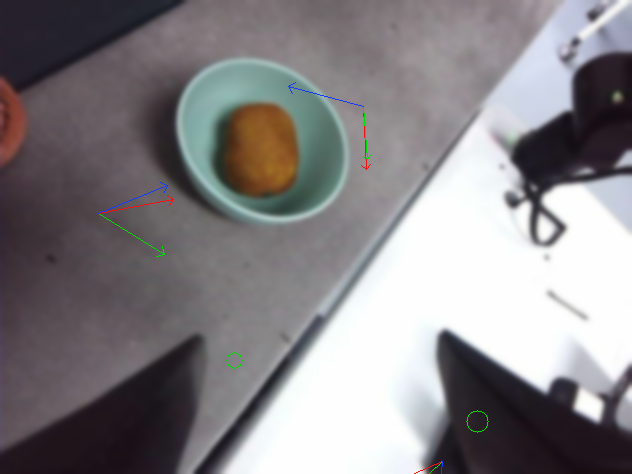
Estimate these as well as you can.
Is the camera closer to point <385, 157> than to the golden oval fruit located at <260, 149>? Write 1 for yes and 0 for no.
0
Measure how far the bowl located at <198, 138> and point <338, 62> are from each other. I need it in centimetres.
about 17.1 cm
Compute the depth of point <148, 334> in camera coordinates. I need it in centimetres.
about 28.4 cm
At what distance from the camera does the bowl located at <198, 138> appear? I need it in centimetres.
about 33.0 cm
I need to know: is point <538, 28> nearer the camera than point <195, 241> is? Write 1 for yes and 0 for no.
0
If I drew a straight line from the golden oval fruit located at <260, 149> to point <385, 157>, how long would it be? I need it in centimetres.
about 14.7 cm
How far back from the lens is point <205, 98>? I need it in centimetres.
about 31.9 cm
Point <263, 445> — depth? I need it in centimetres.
about 29.5 cm
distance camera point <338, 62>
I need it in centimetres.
about 42.6 cm
